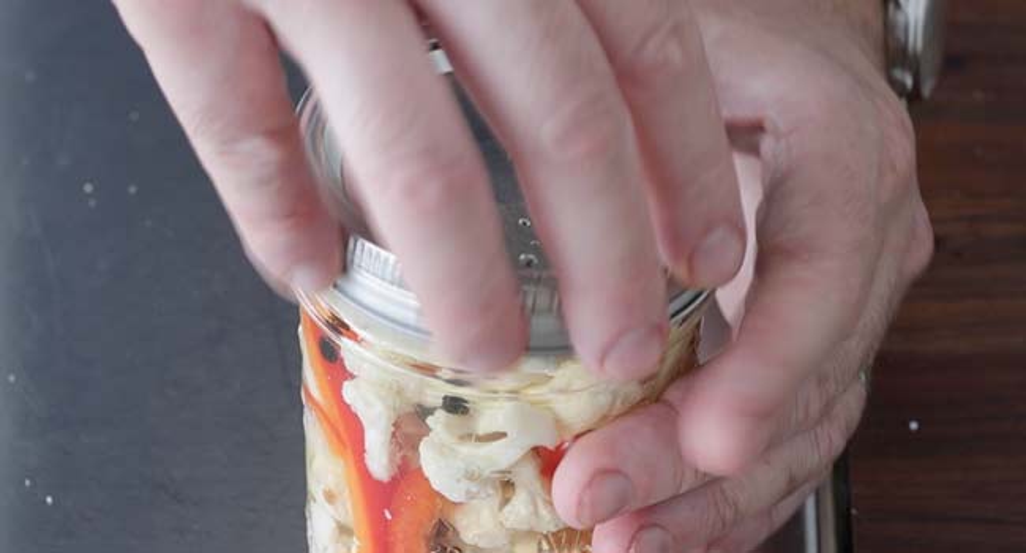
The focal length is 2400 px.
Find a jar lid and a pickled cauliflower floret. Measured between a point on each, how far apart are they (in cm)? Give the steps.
Jar lid: pixel (384, 267), depth ≈ 49.9 cm
Pickled cauliflower floret: pixel (480, 446), depth ≈ 51.2 cm
Offset in the image plane ≈ 4.3 cm
Depth offset = 51.2 − 49.9 = 1.3 cm
Distance = √(offset in the image plane² + depth offset²) = √(4.3² + 1.3²) = 4.5 cm
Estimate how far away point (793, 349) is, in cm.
53.7
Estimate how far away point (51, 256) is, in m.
0.71
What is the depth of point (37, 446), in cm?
65.4
